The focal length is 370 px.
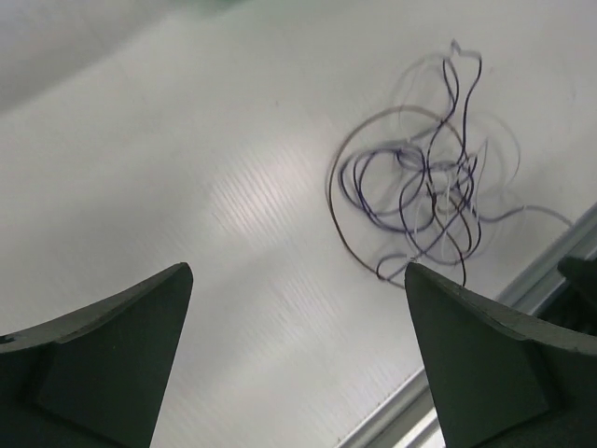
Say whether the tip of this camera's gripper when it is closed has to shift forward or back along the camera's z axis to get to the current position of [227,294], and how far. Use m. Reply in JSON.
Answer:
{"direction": "forward", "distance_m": 0.128}

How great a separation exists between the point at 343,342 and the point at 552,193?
0.255m

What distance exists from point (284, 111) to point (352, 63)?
0.072 metres

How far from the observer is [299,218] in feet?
0.947

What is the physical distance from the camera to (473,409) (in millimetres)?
90

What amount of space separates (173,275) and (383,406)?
261 millimetres

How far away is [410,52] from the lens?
307 millimetres

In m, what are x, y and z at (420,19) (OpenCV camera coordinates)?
(0.117, -0.188, 0.310)

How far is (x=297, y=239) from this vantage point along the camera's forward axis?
0.946 ft

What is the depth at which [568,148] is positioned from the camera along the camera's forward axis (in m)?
0.348

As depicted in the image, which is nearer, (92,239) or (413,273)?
(413,273)

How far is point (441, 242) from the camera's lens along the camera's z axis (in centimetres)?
32.0

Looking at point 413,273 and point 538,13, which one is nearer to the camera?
point 413,273

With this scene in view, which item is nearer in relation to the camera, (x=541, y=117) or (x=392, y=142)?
(x=392, y=142)

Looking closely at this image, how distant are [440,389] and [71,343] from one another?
0.102 meters

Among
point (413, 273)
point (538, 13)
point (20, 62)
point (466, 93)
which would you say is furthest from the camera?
point (538, 13)

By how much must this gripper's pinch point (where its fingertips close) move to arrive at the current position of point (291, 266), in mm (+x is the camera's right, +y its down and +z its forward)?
(5, 8, 139)

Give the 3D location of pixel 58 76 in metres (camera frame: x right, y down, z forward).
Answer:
(-0.152, -0.106, 0.244)

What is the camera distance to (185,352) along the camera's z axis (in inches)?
10.67

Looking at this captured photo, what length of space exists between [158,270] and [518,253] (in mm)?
325

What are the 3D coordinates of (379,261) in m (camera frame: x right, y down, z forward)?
(0.078, 0.023, 0.306)

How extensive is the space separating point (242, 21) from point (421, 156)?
18.0 cm

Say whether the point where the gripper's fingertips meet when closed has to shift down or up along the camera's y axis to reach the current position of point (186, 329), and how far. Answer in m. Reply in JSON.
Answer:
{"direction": "down", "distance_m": 0.053}

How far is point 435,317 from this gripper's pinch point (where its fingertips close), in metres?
0.061

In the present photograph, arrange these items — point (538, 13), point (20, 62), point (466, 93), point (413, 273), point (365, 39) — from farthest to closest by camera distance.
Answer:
point (538, 13)
point (466, 93)
point (365, 39)
point (20, 62)
point (413, 273)

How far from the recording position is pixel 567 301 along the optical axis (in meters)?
0.356

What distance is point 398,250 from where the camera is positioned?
0.310 m
